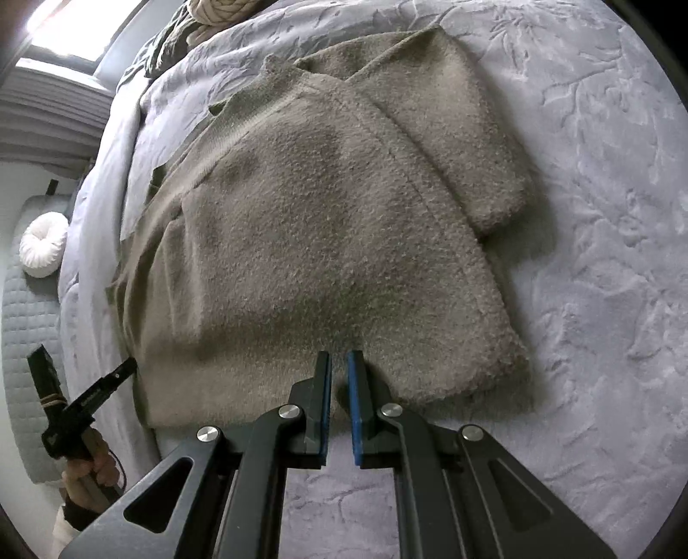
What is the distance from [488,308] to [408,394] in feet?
0.156

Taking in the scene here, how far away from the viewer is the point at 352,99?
0.124m

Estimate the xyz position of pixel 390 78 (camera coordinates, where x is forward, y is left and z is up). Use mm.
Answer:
(120, -32, 132)

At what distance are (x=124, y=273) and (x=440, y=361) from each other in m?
0.384

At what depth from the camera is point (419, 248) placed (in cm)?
10.4

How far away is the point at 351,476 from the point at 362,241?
4.97 inches

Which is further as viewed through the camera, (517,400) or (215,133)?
(215,133)

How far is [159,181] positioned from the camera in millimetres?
247

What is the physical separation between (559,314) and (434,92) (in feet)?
0.426

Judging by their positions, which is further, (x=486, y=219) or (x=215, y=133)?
(x=215, y=133)

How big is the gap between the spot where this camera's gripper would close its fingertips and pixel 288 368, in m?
0.027

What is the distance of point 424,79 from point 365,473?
0.226 m

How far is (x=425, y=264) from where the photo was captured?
4.06 inches

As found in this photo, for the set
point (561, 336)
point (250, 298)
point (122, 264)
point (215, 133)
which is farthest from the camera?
point (122, 264)

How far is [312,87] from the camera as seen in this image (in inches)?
5.46

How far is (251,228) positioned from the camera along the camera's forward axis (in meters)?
0.148

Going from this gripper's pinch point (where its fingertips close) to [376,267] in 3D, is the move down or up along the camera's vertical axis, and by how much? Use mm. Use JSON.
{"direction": "up", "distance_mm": 48}

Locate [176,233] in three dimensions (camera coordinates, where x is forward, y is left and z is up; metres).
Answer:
(0.196, 0.140, 0.053)

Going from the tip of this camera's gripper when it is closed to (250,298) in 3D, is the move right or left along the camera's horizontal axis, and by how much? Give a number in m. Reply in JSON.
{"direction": "left", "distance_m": 0.050}

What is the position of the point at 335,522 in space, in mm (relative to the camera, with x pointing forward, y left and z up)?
(125, 2, -149)

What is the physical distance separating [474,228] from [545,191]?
45 mm

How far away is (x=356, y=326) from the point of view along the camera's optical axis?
118mm

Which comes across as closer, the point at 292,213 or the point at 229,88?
the point at 292,213

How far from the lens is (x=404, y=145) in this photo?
109 mm

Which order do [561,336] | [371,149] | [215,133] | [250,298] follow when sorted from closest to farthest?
1. [561,336]
2. [371,149]
3. [250,298]
4. [215,133]

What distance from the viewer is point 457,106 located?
0.101 m

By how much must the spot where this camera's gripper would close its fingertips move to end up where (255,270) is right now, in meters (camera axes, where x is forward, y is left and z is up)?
(0.014, 0.047, 0.050)
